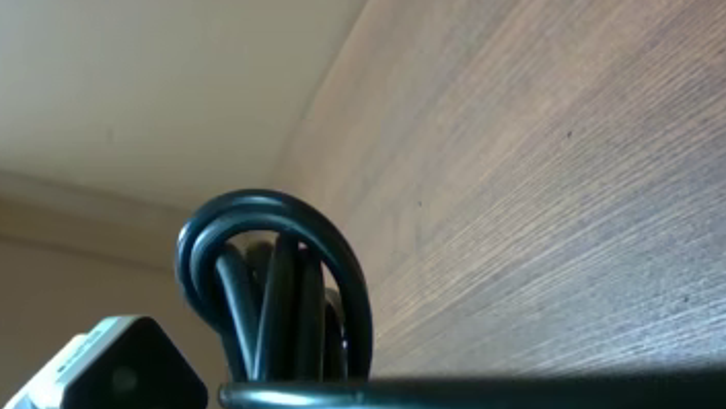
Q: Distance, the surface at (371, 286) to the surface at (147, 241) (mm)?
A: about 649 mm
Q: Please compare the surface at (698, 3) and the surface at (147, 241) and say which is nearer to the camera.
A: the surface at (698, 3)
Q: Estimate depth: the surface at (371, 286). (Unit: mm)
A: about 516 mm
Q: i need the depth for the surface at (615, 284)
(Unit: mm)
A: about 267 mm
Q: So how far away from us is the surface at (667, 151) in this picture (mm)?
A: about 258 mm
